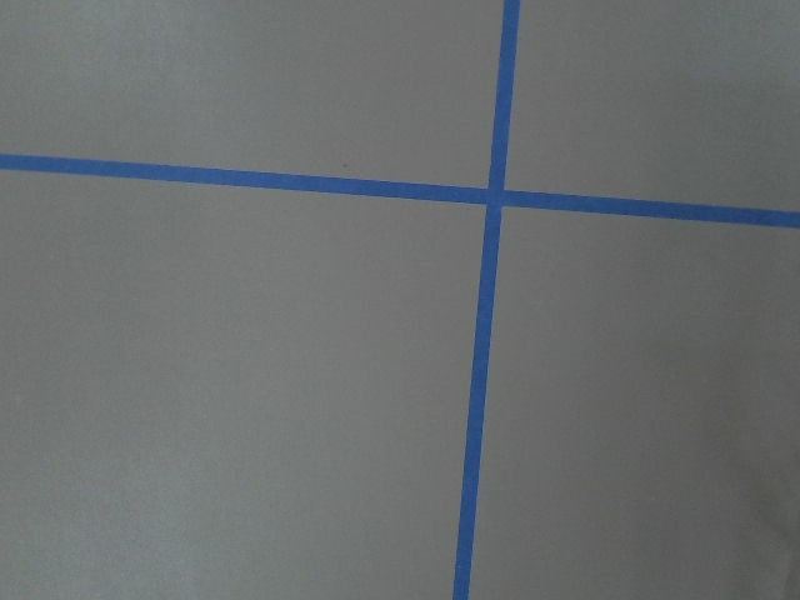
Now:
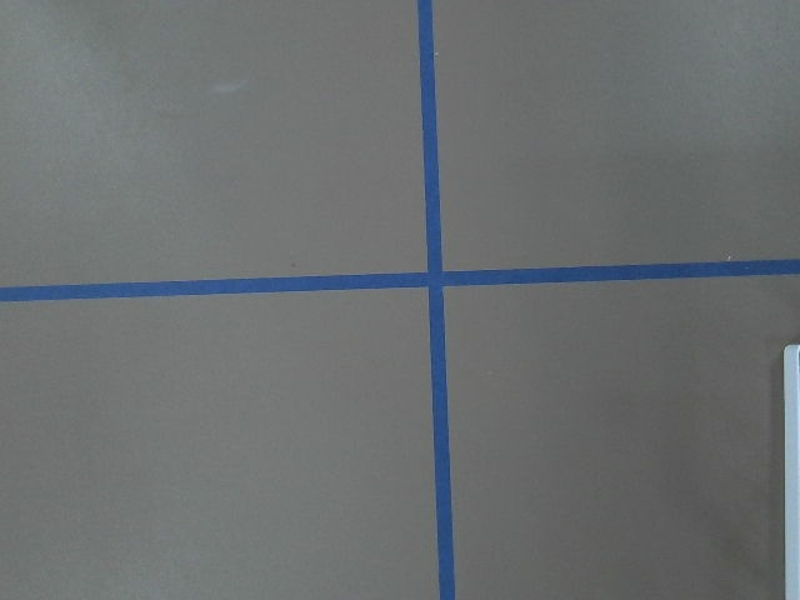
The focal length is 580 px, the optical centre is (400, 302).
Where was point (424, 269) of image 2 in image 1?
[484, 185]
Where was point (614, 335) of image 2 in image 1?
[677, 278]
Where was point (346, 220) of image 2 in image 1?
[407, 123]
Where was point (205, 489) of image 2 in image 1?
[234, 387]
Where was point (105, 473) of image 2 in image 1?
[134, 359]
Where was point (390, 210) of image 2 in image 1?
[455, 117]
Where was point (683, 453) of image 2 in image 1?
[729, 407]
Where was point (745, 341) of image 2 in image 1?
out of view
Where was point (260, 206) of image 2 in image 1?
[315, 98]
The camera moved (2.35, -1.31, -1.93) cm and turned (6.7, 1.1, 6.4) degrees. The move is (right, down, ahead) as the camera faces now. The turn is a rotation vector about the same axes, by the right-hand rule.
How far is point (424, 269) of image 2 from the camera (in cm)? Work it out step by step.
Same point in image 1: (484, 185)
Lens distortion: small
With the camera's turn undone = (484, 185) rotated by (-6.7, -1.1, -6.4) degrees = (462, 247)
Shift in x = 462 - 424 = 38 px
Pixels from centre = 462 - 400 = 62 px
Depth = (focal length * move right - pixels from centre * move ahead) / shift = (580 * 2.35 - 62 * (-1.93)) / 38 = (1363 - (-119.66)) / 38 = 1482.66 / 38 = 39.0 cm
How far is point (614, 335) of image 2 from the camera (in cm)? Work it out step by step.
Same point in image 1: (677, 278)
Lens distortion: small
With the camera's turn undone = (677, 278) rotated by (-6.7, -1.1, -6.4) degrees = (663, 316)
Shift in x = 663 - 614 = 49 px
Pixels from centre = 663 - 400 = 263 px
Depth = (focal length * move right - pixels from centre * move ahead) / shift = (580 * 2.35 - 263 * (-1.93)) / 49 = (1363 - (-507.59)) / 49 = 1870.59 / 49 = 38.2 cm
